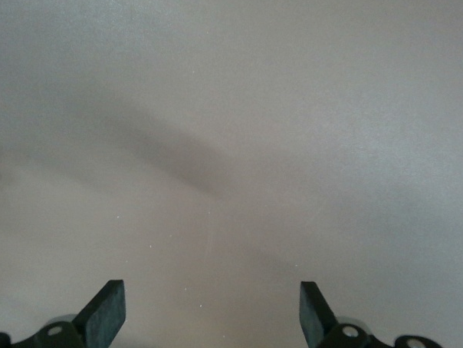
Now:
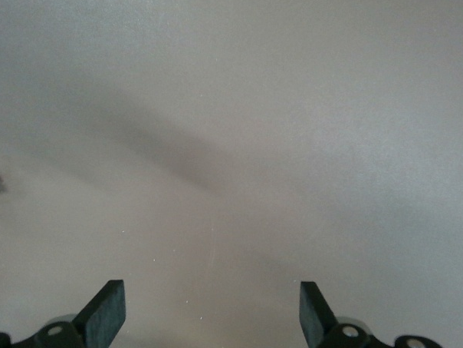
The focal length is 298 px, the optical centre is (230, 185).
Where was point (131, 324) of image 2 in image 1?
[130, 319]
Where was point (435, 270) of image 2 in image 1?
[436, 267]
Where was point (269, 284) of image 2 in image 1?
[268, 280]
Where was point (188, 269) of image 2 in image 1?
[187, 264]
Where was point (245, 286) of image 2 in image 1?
[244, 282]
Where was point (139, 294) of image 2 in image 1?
[138, 289]
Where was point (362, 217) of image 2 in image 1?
[362, 213]
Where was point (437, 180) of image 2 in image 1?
[439, 176]
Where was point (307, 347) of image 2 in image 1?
on the gripper
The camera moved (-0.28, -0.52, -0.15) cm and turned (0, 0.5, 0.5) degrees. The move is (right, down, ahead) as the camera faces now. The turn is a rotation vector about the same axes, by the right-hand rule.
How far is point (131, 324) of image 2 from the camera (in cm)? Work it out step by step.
Same point in image 1: (130, 319)
Lens distortion: small
With the camera's turn undone = (130, 319) rotated by (0, -0.5, -0.5) degrees = (128, 320)
Parallax in y = 320 - 324 = -4 px, too small to triangulate
Depth ≈ 32.8 cm
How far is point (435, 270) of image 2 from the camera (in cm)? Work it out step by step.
Same point in image 1: (436, 267)
Lens distortion: small
With the camera's turn undone = (436, 267) rotated by (0, -0.5, -0.5) degrees = (433, 265)
Parallax in y = 265 - 270 = -5 px, too small to triangulate
Depth ≈ 30.2 cm
